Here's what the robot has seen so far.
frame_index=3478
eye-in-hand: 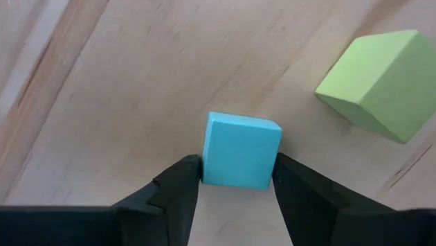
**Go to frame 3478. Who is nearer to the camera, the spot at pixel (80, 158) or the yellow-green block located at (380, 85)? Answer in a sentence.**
The yellow-green block located at (380, 85) is nearer.

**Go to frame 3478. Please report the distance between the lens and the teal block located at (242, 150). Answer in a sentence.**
I'd estimate 9.2 centimeters.

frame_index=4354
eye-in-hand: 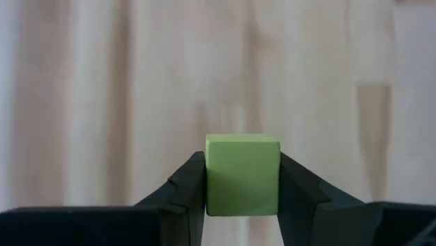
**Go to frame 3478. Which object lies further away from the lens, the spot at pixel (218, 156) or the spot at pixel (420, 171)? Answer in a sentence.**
My answer is the spot at pixel (420, 171).

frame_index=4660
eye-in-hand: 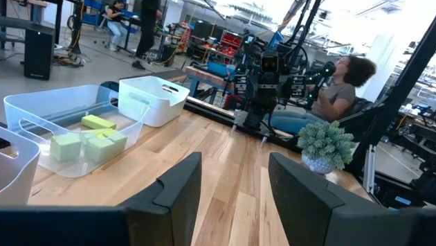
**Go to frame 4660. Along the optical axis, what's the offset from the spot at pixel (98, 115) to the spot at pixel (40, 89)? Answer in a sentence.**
Depth difference is 200.3 centimeters.

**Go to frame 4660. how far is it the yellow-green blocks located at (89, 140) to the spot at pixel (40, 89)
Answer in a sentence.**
The distance is about 290.4 centimeters.

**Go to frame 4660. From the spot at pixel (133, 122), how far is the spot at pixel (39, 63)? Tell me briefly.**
About 306.4 centimeters apart.

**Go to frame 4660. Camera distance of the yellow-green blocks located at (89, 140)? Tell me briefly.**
30.7 centimeters from the camera.

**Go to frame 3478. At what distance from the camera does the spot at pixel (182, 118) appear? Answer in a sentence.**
Its depth is about 10.2 centimeters.

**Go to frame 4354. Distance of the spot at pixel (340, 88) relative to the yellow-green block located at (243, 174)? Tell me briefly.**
Around 13.7 centimeters, point to point.

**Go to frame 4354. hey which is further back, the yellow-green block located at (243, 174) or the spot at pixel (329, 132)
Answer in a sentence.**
It would be the spot at pixel (329, 132).

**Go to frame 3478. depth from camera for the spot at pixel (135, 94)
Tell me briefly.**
Estimated at 9.7 centimeters.

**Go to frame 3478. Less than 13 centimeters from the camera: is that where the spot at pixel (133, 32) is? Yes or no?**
yes

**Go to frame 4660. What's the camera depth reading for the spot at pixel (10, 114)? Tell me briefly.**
Approximately 30.0 centimeters.

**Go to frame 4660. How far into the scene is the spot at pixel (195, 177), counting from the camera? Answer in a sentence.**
Its depth is about 8.3 centimeters.

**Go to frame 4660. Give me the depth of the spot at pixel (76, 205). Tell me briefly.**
Roughly 28.0 centimeters from the viewpoint.

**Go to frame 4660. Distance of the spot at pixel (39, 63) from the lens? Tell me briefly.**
275.5 centimeters.

